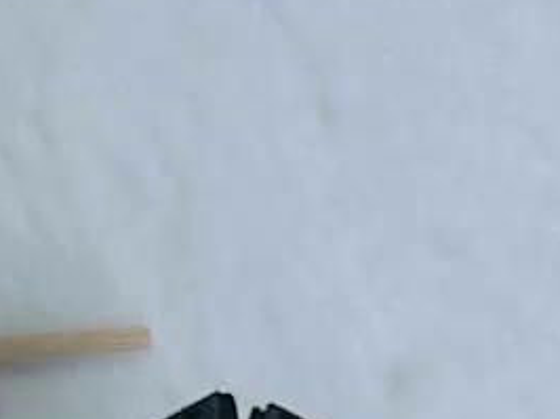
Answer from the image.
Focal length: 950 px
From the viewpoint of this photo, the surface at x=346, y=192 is 19 centimetres away.
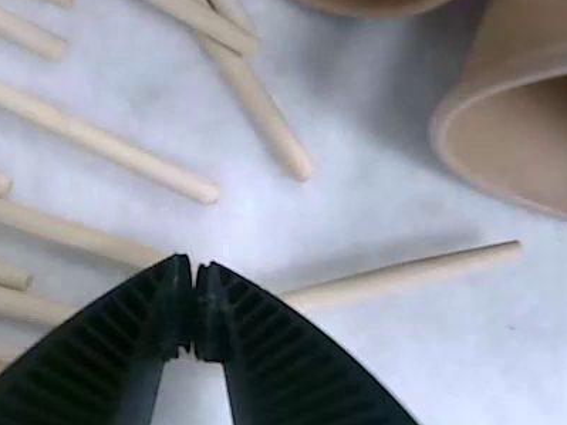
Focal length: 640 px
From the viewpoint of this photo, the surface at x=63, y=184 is 14 centimetres away.
